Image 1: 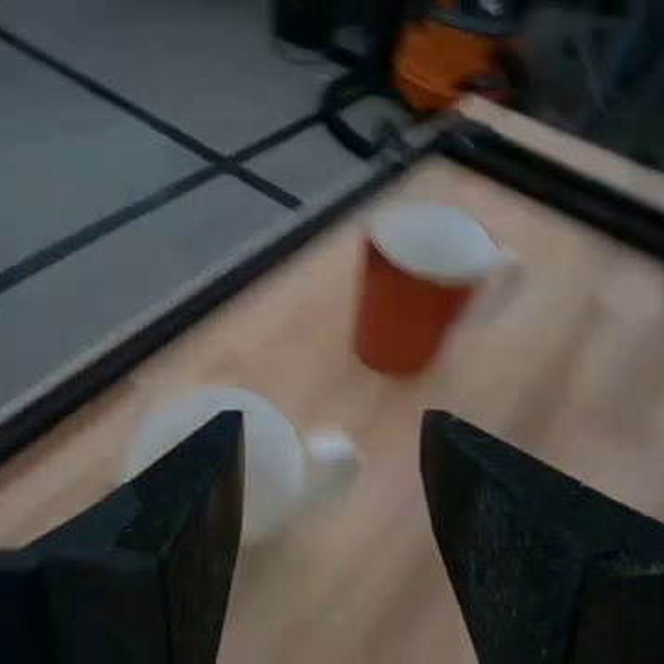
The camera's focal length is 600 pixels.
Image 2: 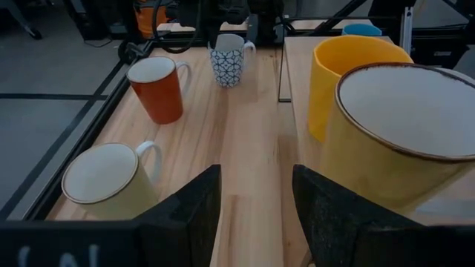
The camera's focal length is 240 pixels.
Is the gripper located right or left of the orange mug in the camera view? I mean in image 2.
right
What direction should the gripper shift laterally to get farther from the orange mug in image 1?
left
